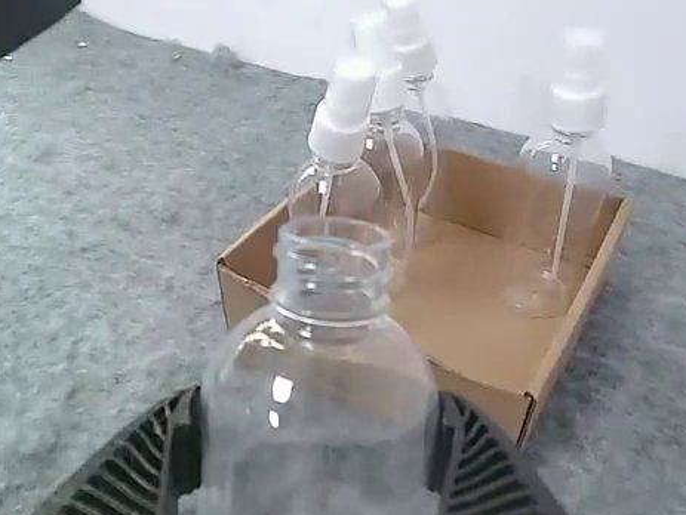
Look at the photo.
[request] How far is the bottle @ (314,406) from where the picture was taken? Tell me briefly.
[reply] The bottle @ (314,406) lies at roughly 0.117 m from the camera.
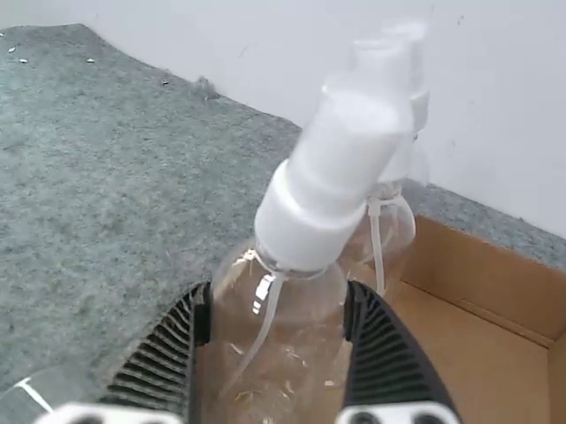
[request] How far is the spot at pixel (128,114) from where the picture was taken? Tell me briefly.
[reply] The spot at pixel (128,114) lies at roughly 0.374 m from the camera.
